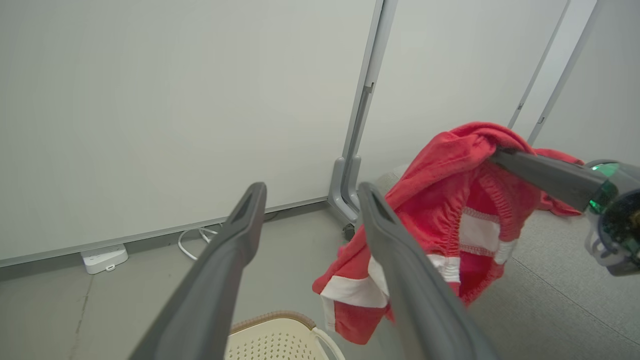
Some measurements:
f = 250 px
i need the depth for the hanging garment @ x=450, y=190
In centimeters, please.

17.2 centimeters

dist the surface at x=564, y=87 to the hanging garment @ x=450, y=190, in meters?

1.505 meters

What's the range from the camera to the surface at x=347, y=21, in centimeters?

64.2 centimeters

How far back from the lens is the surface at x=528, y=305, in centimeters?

34.1 centimeters

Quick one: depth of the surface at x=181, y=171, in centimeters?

60.9 centimeters

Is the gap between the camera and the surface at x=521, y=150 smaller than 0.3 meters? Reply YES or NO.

YES

